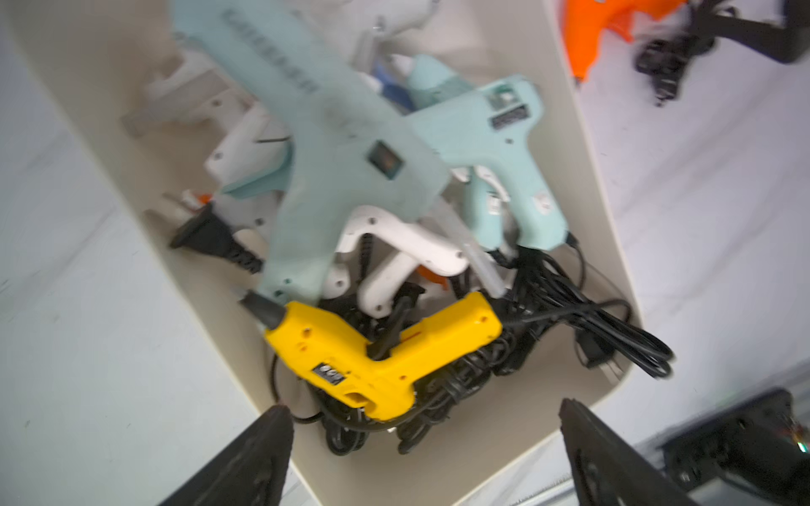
How far is it from the fingertips to the storage box at (x=573, y=144)? -> roughly 7.1 inches
Looking at this photo, what's the depth of the white glue gun at (x=395, y=244)? -> roughly 7.0 inches
How far are the tips of the gripper jaws from the large pale blue glue gun at (x=342, y=144)? -> roughly 4.5 inches
What does the arm have to do, in the gripper's frame, to bring its fingertips to the smaller pale blue glue gun at (x=495, y=144)? -> 1.9 inches right, then 2.5 inches up, then 4.8 inches forward
Is the yellow glue gun at (x=387, y=350) less than 5 inches away from the gripper tips or not? -> yes
To get my fingers lined up with the white glue gun at (x=395, y=244), which way and how far do I move sideways? -> 0.5 inches left
Determine the vertical component, in the gripper camera image, of the white glue gun at (x=395, y=244)'s offset from the gripper's pointing line. -> 0.5 inches up
